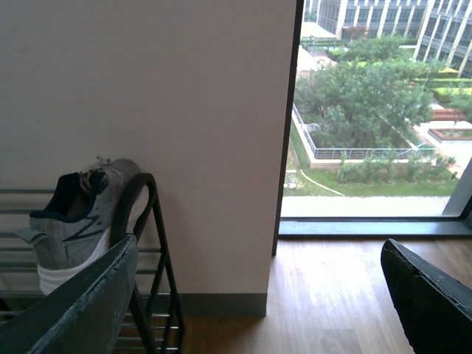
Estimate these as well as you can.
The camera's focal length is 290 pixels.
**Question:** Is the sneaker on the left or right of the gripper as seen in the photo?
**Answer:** left

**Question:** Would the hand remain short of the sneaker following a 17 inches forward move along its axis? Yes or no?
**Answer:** no

